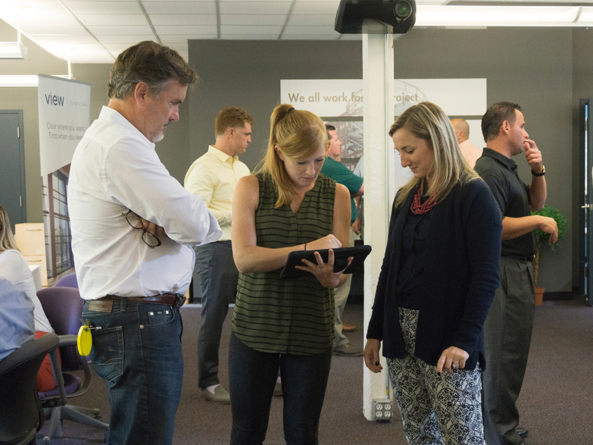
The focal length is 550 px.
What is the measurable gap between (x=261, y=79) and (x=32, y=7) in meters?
2.50

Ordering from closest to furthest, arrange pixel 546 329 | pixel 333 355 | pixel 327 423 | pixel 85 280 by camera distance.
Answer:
1. pixel 85 280
2. pixel 327 423
3. pixel 333 355
4. pixel 546 329

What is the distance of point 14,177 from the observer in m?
7.47

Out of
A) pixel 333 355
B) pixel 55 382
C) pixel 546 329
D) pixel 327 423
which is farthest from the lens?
pixel 546 329

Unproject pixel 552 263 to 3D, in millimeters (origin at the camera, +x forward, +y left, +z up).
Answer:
(6631, -3059, -491)

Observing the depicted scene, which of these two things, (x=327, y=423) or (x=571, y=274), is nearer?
(x=327, y=423)

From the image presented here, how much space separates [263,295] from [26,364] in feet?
3.23

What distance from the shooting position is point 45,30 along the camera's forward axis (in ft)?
20.1

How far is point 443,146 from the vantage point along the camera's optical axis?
171 centimetres

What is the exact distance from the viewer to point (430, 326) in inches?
65.2

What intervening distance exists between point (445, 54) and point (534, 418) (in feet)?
14.9

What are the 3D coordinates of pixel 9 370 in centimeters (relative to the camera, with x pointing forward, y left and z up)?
(192, 100, -52)

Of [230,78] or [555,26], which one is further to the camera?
[230,78]

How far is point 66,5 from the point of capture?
5226 mm

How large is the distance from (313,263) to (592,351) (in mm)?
3890

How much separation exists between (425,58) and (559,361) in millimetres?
3731

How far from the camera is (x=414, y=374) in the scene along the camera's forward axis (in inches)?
70.0

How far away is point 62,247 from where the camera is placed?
24.1ft

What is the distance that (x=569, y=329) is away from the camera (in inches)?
207

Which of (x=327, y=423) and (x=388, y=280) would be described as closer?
(x=388, y=280)

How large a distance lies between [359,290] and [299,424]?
505 centimetres

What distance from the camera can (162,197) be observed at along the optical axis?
56.7 inches

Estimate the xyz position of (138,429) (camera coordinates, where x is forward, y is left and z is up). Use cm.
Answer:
(151, 43, -57)
